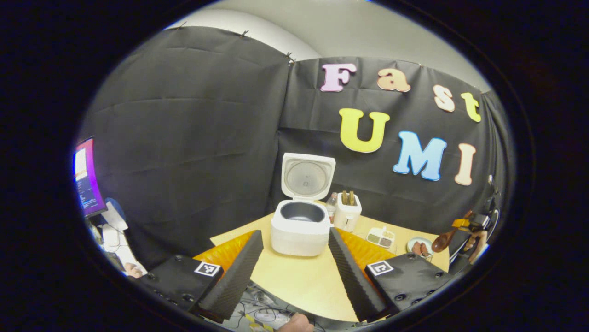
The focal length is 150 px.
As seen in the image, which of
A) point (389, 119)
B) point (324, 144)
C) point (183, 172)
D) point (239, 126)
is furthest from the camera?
point (324, 144)

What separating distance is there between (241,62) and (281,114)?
25.98 inches

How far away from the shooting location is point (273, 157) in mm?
1294

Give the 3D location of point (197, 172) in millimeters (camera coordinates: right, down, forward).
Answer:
(-593, 31, 750)

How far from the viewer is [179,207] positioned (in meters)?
0.66

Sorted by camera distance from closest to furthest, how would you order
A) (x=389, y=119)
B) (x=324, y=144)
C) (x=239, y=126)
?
(x=389, y=119)
(x=239, y=126)
(x=324, y=144)

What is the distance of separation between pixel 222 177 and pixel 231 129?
1.230 ft

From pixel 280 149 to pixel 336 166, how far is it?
1.712 feet

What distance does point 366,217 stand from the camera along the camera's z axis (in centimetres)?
87.1

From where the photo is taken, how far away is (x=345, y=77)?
0.92m

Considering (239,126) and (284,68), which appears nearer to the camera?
(239,126)

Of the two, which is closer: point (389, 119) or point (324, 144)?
point (389, 119)

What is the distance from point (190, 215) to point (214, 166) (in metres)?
0.41

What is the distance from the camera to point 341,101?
3.180 ft

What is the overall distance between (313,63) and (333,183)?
4.191 ft

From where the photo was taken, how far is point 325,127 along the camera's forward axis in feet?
3.48

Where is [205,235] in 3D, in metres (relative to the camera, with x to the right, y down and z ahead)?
(-0.658, 0.569, 0.823)

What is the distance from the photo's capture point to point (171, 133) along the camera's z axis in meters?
0.56

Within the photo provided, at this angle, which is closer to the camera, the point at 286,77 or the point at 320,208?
the point at 320,208

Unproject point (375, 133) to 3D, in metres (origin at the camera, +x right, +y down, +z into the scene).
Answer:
(0.543, -0.263, 0.853)

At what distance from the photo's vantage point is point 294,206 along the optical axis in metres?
0.75

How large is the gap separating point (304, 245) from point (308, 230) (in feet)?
0.27

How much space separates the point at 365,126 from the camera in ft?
2.95
